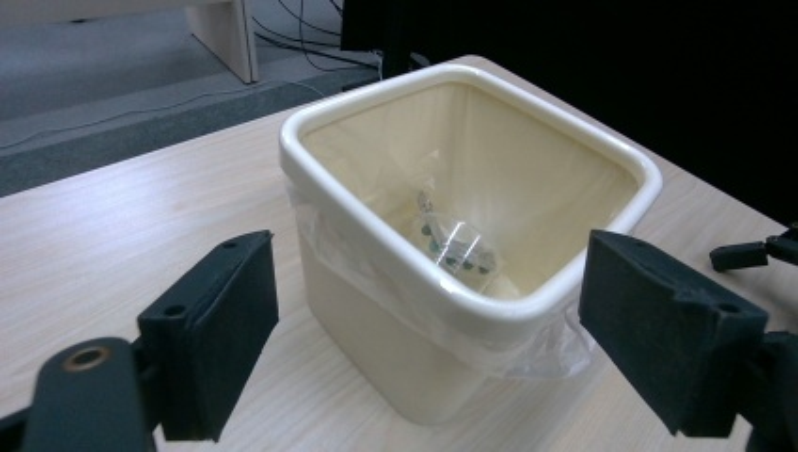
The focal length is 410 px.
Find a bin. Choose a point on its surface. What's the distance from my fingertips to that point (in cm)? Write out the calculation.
Where the fingertips would meet: at (433, 253), depth ≈ 11.4 cm
Bin: at (441, 136), depth ≈ 31.0 cm
Forward = object depth - fingertip depth = 31.0 - 11.4 = 19.6 cm
Right of the fingertips ≈ 2.3 cm
Down from the fingertips ≈ -7.6 cm
Total distance = sqrt(forward^2 + right^2 + down^2) = sqrt(19.6^2 + 2.3^2 + (-7.6)^2) = 21.1 cm
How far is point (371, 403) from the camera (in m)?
0.26
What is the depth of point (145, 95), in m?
1.55
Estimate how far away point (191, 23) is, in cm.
189.6
